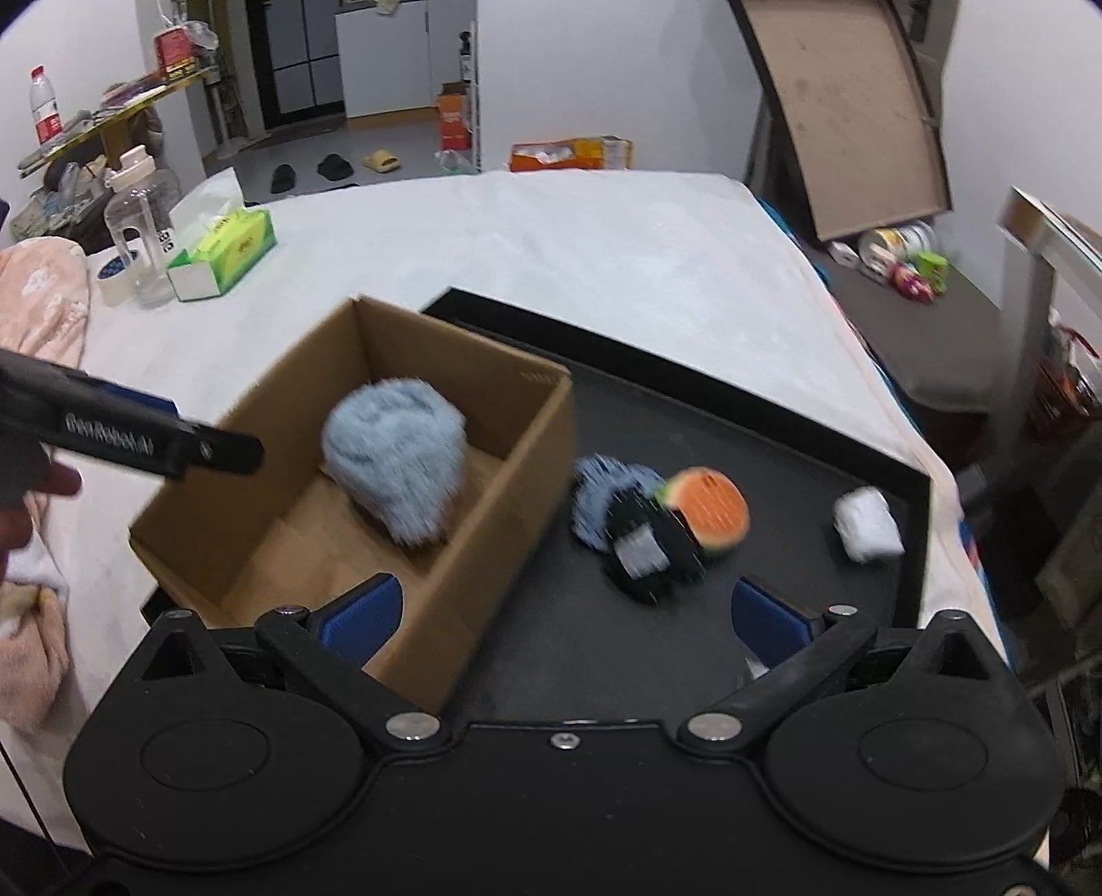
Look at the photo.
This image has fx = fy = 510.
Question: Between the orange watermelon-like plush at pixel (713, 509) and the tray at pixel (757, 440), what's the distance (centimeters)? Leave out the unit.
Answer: 10.2

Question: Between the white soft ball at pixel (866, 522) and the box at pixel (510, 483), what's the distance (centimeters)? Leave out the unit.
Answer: 22.9

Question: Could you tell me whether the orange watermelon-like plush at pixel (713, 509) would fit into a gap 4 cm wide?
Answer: no

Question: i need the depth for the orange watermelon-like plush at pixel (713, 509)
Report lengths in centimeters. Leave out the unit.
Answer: 29.0

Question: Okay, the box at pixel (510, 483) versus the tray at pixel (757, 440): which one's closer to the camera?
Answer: box

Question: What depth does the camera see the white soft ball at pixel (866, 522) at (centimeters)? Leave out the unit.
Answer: 28.9

